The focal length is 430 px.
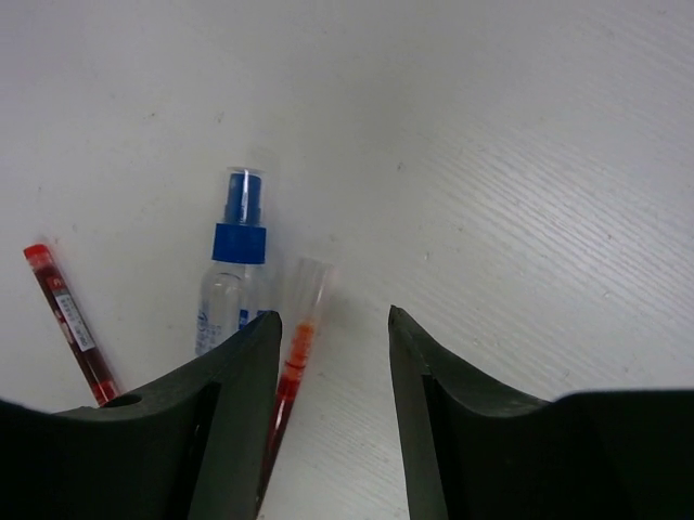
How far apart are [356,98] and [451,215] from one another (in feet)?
0.22

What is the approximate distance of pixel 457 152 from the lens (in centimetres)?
19.1

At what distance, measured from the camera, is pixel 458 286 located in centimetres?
19.4

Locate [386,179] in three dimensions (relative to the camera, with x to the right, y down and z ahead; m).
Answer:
(0.017, -0.038, 0.194)

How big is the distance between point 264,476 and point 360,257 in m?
0.12

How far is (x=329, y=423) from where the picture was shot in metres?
0.20

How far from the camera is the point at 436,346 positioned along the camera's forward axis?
106 mm

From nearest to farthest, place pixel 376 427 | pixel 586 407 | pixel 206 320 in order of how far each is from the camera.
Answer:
pixel 586 407 → pixel 206 320 → pixel 376 427

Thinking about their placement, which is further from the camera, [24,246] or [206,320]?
[24,246]

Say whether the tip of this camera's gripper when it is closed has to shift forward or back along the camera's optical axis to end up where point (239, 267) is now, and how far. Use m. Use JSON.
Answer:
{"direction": "forward", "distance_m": 0.032}

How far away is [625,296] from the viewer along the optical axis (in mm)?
187

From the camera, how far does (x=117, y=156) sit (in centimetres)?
20.6

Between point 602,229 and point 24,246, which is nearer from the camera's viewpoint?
point 602,229

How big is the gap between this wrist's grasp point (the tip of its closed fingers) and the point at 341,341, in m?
0.05

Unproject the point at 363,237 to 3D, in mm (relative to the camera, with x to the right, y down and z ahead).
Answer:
(7, -12, 197)

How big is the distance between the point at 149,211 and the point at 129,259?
0.03 meters

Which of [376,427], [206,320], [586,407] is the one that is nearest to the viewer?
[586,407]

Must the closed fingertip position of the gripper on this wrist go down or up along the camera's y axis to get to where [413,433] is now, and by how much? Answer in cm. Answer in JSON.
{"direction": "down", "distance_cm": 2.0}

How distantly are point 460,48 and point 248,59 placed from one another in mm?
96

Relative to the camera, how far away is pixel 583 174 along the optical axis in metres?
0.19

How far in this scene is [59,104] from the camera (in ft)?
0.68

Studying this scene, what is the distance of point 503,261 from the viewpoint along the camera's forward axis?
19.1 centimetres

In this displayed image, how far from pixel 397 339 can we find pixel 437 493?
57 mm

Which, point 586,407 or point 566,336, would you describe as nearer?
point 586,407

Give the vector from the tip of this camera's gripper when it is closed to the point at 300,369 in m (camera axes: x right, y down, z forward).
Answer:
(-0.017, 0.030, 0.048)

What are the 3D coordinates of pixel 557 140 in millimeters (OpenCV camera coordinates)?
(91, -54, 186)

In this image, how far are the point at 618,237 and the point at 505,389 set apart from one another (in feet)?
0.47
